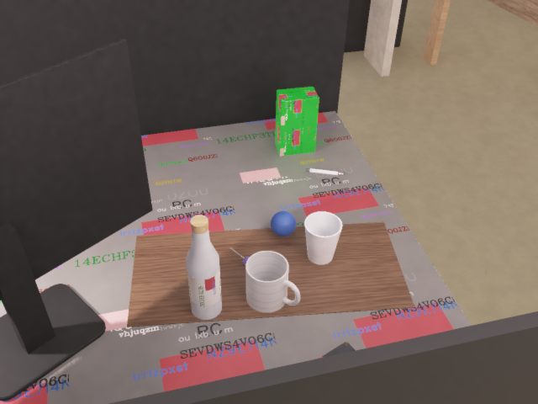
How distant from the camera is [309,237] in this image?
1183mm

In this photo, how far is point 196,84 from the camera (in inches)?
60.55

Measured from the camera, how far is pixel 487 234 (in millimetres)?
2548

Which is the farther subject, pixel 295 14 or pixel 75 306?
pixel 295 14

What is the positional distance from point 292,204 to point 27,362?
0.661m

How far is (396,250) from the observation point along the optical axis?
49.92 inches

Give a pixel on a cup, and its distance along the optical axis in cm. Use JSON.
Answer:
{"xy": [320, 245], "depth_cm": 118.1}

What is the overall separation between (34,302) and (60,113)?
0.336m

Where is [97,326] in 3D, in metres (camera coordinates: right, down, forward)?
(-0.323, 0.233, 1.090)

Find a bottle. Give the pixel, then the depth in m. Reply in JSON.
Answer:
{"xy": [203, 272], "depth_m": 1.028}

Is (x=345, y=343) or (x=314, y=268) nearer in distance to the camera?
(x=345, y=343)

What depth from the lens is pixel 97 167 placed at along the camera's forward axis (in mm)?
992

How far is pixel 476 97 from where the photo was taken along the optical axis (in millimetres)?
3438

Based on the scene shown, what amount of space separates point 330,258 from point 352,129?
79.75 inches

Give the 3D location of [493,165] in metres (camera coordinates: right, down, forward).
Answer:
(1.136, -0.185, 2.931)

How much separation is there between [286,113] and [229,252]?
39.9cm

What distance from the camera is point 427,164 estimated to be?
9.605 feet

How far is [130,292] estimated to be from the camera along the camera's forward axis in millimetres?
1164

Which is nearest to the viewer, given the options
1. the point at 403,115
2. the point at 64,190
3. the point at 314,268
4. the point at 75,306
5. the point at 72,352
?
the point at 64,190
